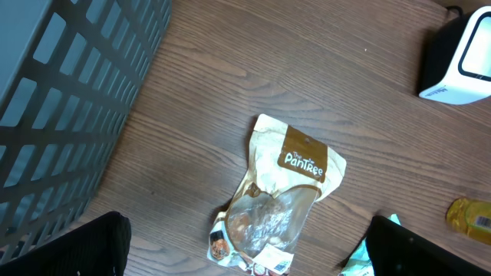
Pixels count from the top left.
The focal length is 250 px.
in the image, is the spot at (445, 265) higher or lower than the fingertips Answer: In the image, the spot at (445, 265) appears lower than the fingertips.
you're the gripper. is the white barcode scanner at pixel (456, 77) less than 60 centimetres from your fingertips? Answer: yep
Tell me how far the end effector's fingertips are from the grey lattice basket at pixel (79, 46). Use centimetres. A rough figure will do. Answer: 16 centimetres away.
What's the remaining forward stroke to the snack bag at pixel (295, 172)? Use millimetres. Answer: 209 millimetres along the approach axis.
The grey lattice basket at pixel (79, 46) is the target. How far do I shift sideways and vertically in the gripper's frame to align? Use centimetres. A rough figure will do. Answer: It's 11 centimetres left and 6 centimetres up.
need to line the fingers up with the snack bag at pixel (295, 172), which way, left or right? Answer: Right, as far as I can tell.
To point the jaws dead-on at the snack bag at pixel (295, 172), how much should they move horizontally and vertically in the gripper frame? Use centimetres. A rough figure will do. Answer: Move the gripper 7 centimetres right and 11 centimetres down.
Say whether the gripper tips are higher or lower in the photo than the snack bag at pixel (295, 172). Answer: The gripper tips are lower in the photo.
